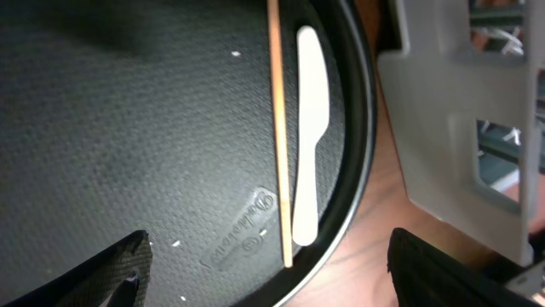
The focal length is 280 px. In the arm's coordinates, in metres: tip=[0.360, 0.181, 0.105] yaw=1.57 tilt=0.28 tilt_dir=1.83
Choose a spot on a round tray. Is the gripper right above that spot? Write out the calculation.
Round tray: pixel (137, 127)
Spot straight below the gripper: (228, 147)
Gap right in the image: about -0.058 m
Gap up in the image: about 0.019 m
Image right, in the arm's axes = (cos(yaw), sin(yaw)) = (cos(1.57), sin(1.57)) = (0.001, 1.000)
Image up, in the arm's axes = (-sin(yaw), cos(yaw)) = (-1.000, 0.001)
Move = gap right * image right + gap up * image up = -0.058 * (0.001, 1.000) + 0.019 * (-1.000, 0.001) = (-0.019, -0.058) m
Target = tip + move = (0.360, 0.181) + (-0.019, -0.058) = (0.341, 0.123) m
Distance to move = sqrt((-0.019)^2 + (-0.058)^2) = 0.061 m
Lined up (within 0.02 m)? 0.061 >= 0.02, so no
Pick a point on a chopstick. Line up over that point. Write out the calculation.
Chopstick: pixel (275, 43)
Spot straight below the gripper: (228, 147)
Gap right in the image: about 0.032 m
Gap up in the image: about 0.069 m
Image right, in the arm's axes = (cos(yaw), sin(yaw)) = (cos(1.57), sin(1.57)) = (0.001, 1.000)
Image up, in the arm's axes = (-sin(yaw), cos(yaw)) = (-1.000, 0.001)
Move = gap right * image right + gap up * image up = 0.032 * (0.001, 1.000) + 0.069 * (-1.000, 0.001) = (-0.069, 0.032) m
Target = tip + move = (0.360, 0.181) + (-0.069, 0.032) = (0.291, 0.213) m
Distance to move = sqrt((-0.069)^2 + 0.032^2) = 0.076 m
Lined up to begin with (within 0.02 m)? 0.076 >= 0.02, so no
